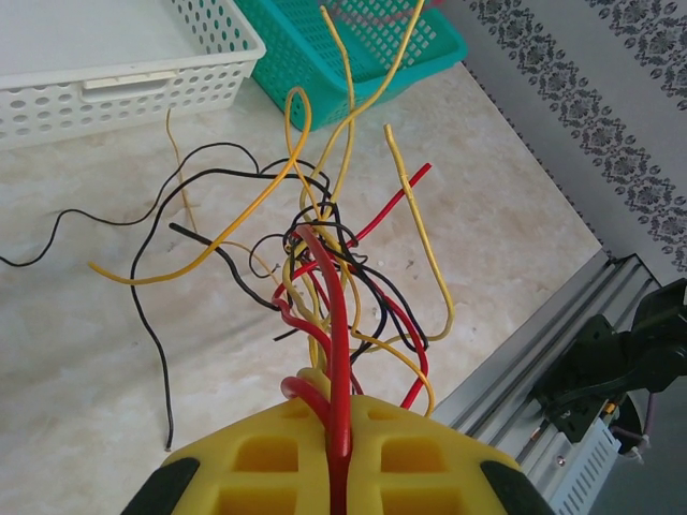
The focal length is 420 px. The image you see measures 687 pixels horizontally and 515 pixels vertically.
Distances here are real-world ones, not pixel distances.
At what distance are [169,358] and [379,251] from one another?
23.3cm

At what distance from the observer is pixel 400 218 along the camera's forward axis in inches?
19.06

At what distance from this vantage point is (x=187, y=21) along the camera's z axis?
44.3cm

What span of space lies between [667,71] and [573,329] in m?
0.403

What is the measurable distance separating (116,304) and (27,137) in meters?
0.144

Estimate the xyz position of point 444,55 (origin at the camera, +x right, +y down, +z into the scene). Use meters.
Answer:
(0.125, -0.237, 0.483)

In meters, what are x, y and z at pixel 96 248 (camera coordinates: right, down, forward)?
(-0.182, -0.010, 0.317)

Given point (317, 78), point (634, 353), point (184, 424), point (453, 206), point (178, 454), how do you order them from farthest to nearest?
1. point (453, 206)
2. point (634, 353)
3. point (317, 78)
4. point (184, 424)
5. point (178, 454)

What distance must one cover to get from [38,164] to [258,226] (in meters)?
0.179

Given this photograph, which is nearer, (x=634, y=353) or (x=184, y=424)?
(x=184, y=424)

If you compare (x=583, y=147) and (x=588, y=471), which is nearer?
(x=588, y=471)

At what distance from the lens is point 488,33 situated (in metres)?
0.759

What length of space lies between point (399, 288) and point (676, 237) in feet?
1.719

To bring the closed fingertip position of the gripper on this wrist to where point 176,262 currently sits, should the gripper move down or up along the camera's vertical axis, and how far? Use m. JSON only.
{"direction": "up", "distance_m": 0.033}

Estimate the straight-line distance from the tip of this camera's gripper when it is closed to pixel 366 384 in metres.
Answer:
0.286

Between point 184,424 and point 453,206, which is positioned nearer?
point 184,424

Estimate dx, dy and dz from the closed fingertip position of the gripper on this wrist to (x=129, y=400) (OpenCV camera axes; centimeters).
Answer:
(-14.1, 6.0, 18.9)

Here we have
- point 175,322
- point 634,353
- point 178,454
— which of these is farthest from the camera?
point 634,353

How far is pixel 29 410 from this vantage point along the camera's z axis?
10.10 inches

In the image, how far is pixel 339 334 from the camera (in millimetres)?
85

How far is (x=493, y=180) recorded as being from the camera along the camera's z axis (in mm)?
610

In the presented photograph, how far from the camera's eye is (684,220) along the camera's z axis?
0.644m

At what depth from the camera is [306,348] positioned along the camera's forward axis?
0.359 metres

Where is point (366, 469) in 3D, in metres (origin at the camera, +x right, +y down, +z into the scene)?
(0.004, 0.031, 0.062)

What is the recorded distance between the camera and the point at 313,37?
0.559 metres

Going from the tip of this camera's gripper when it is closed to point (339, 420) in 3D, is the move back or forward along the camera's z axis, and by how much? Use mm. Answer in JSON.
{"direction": "back", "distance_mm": 22}

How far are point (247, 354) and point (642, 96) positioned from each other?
0.689 m
